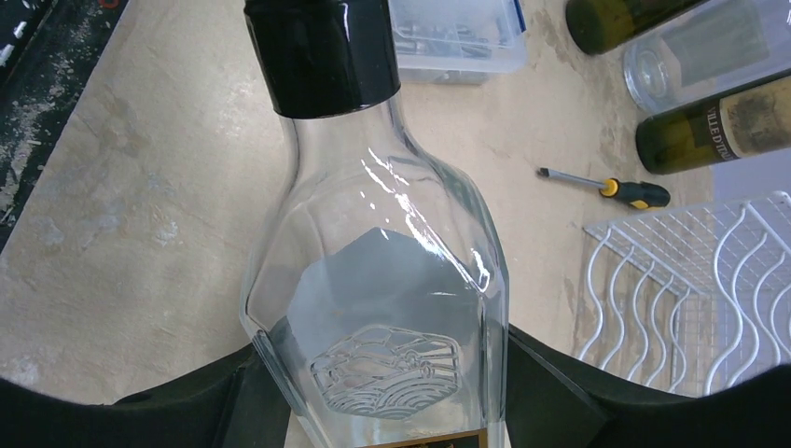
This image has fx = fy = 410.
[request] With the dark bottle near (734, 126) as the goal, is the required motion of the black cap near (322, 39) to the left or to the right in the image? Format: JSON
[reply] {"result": "right"}
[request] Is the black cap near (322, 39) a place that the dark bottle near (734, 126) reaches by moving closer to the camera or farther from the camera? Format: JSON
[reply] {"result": "closer"}
